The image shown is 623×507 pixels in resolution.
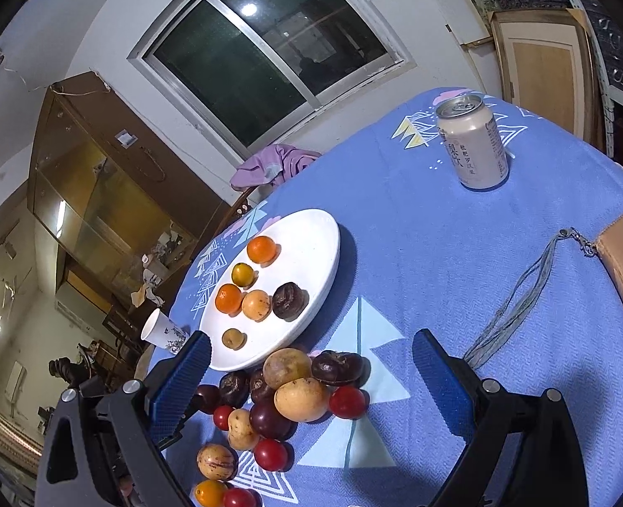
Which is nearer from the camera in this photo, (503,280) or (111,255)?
(503,280)

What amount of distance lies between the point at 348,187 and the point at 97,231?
182.3 cm

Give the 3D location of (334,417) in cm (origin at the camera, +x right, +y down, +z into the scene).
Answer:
(1.9, 13.5, 18.1)

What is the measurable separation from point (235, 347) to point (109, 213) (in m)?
1.616

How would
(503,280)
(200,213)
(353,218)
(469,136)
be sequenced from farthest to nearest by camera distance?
1. (200,213)
2. (353,218)
3. (469,136)
4. (503,280)

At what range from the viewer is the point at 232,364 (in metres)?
0.277

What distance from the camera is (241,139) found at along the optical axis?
4.863ft

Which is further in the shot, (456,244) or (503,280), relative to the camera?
(456,244)

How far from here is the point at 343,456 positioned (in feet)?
0.496

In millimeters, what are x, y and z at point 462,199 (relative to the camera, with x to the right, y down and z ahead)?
(165, -60, 243)

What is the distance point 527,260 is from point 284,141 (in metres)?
1.404

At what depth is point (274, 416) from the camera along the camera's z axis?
0.188 meters

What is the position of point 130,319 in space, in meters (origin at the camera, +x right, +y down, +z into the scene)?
(-1.391, 0.494, 1.573)

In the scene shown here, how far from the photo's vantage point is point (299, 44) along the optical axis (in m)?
1.052

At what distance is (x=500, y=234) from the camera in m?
0.186

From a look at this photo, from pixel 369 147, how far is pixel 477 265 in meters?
0.354

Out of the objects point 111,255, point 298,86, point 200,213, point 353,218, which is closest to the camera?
point 353,218

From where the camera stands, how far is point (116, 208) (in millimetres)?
1263

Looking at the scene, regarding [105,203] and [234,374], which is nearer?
[234,374]

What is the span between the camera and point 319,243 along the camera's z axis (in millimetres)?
350

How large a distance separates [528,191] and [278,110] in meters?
1.464

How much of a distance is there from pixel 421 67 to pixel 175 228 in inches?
62.12

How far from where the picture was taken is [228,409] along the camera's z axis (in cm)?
23.8
